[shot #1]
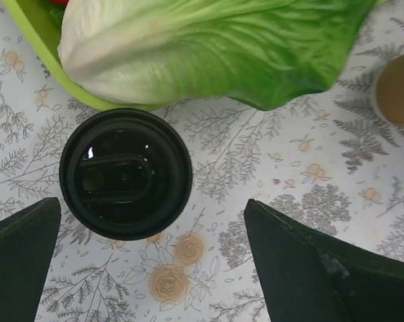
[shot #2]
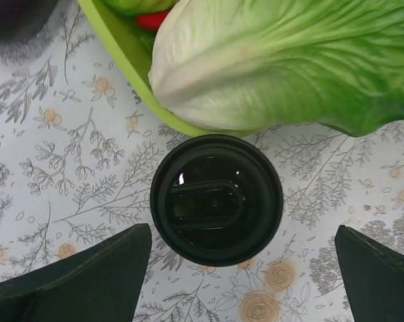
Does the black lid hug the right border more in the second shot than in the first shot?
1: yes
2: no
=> 1
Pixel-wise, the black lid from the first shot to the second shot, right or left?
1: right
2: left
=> 1
